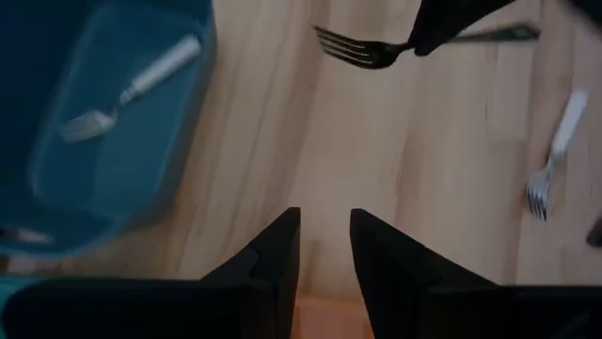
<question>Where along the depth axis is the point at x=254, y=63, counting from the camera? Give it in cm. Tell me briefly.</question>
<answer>I'd estimate 34.7 centimeters.</answer>
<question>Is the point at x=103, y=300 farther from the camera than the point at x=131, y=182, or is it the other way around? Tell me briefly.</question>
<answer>The point at x=131, y=182 sits farther back.</answer>
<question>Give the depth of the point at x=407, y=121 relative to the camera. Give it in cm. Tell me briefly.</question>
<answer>Around 34.3 centimeters.</answer>
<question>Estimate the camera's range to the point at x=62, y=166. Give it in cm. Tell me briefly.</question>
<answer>31.3 centimeters, roughly.</answer>
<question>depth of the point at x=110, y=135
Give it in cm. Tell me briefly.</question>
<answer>That's 32.2 centimeters.</answer>
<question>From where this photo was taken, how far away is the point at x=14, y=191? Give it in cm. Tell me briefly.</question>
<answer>Roughly 28.7 centimeters.</answer>
